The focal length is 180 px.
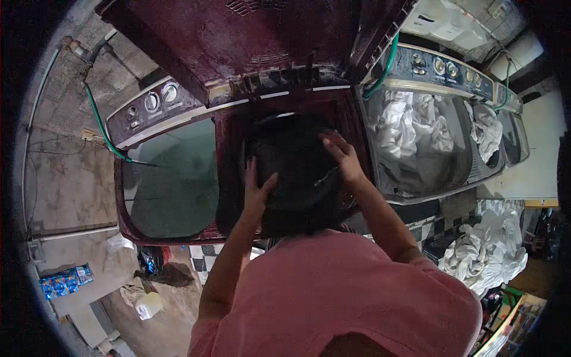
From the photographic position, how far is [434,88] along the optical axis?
47.0 centimetres

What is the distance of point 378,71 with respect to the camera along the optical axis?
444mm

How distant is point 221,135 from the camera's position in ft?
1.619

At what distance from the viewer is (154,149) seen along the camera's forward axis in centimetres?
71.8

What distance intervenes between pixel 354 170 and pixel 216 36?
40.0 cm

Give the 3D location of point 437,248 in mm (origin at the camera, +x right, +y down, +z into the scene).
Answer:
(1330, 637, 1204)

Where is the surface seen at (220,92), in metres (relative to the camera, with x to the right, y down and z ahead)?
(-0.188, -0.225, 0.408)

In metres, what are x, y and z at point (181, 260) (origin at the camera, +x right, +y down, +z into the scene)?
(-1.010, 0.731, 1.299)

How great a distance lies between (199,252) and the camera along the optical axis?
4.316ft

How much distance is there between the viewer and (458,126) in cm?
54.5

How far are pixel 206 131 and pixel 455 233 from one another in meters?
2.206

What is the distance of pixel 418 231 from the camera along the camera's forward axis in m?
1.333

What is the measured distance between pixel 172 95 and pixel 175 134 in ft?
1.423

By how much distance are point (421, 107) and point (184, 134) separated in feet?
3.687

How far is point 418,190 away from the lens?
1.839 feet

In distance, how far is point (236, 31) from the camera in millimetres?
246

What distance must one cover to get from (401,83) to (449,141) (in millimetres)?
385
